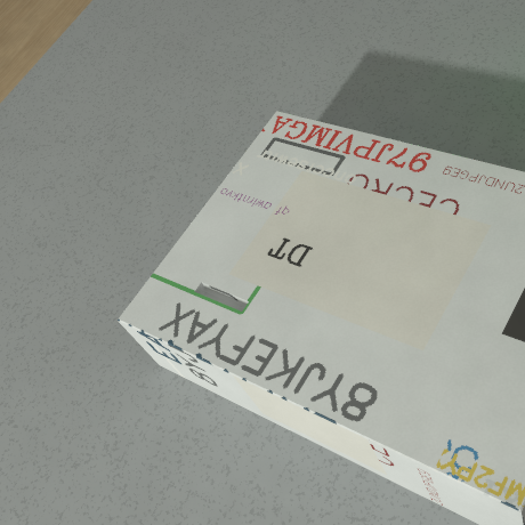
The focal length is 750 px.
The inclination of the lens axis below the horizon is 50°.
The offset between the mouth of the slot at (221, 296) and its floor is 0.4 cm.
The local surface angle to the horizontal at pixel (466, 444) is 0°.
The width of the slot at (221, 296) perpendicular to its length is 0.5 cm.
